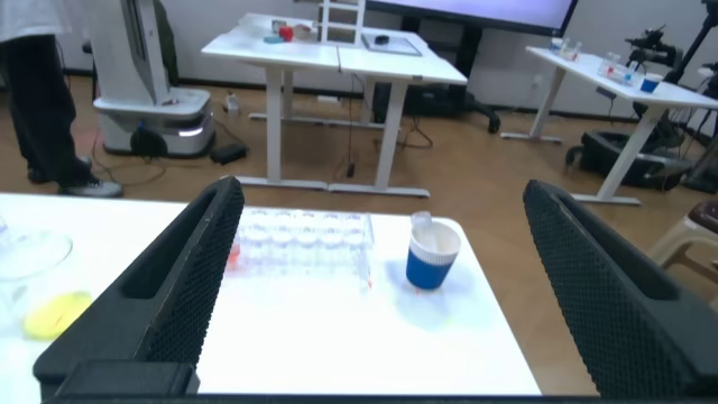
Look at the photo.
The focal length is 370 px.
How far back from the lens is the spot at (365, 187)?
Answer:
2.08 m
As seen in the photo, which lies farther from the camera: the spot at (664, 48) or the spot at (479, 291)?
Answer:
the spot at (664, 48)
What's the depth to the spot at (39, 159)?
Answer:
1.61 m
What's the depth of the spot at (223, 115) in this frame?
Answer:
2.78 m
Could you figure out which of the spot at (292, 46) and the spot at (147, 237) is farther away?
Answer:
the spot at (292, 46)
